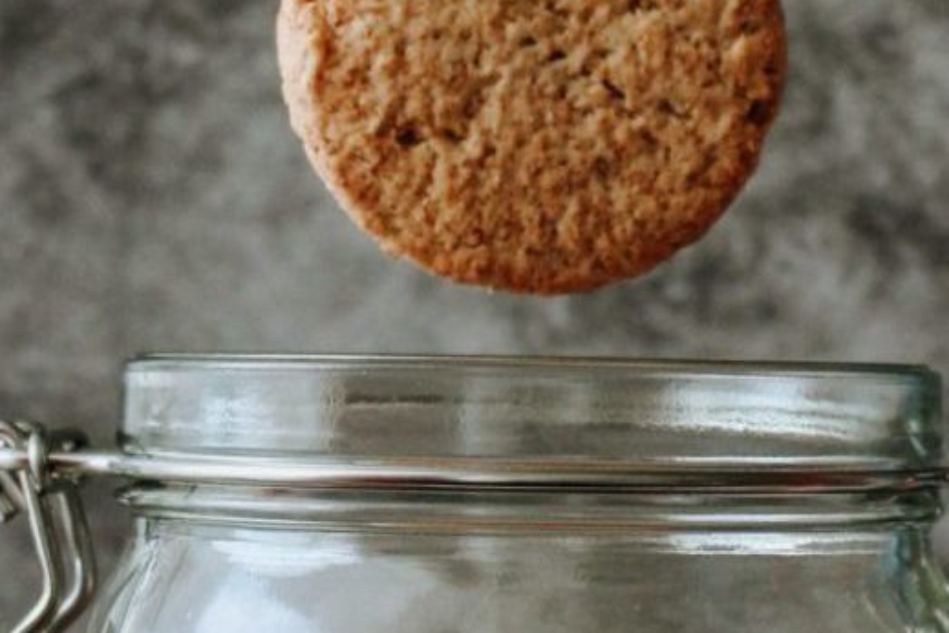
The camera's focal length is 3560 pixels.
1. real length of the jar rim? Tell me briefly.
From one end to the other, the jar rim is roughly 9.4 centimetres.
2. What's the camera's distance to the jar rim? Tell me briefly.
The range from the camera to the jar rim is 41.0 centimetres.
